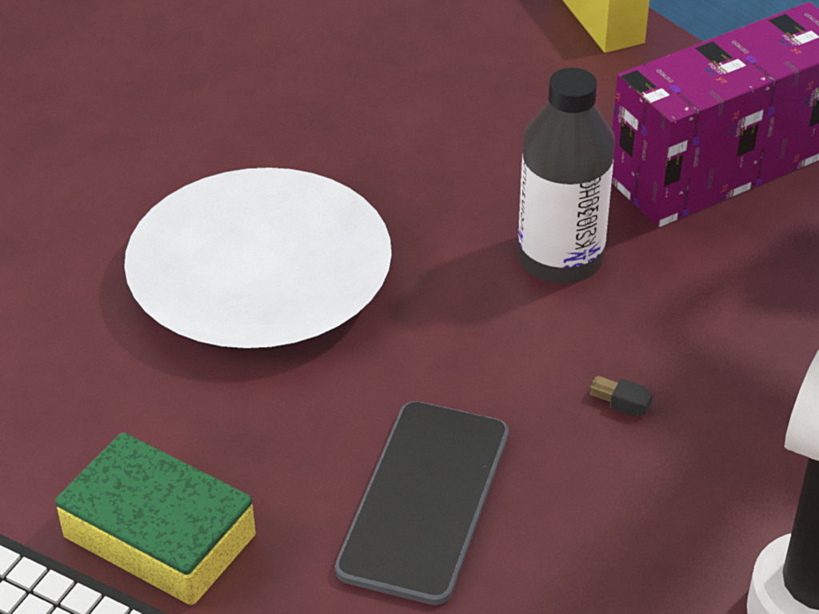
- Compare the plate seen at (257,257) with the phone seen at (423,503): which one is closer to the camera?
- The phone is nearer the lens.
- Give me the depth of point (449,474).
- Looks like 41.0 inches.
- Check whether the distance from the camera to point (265,272) is below 90 inches.
- Yes.
- Give the depth of the box seen at (719,116) relative to the camera.
- Its depth is about 46.0 inches.
- How far is the plate seen at (257,257) located from the box seen at (719,116)?
- My estimate is 12.9 inches.
- Now find how far the bottle seen at (565,182) is from point (449,474).
- Just about 8.1 inches.
- please estimate depth for the bottle seen at (565,182)
- Roughly 43.7 inches.
- Along the viewing direction, how far away is point (636,174)?
- Roughly 47.7 inches.
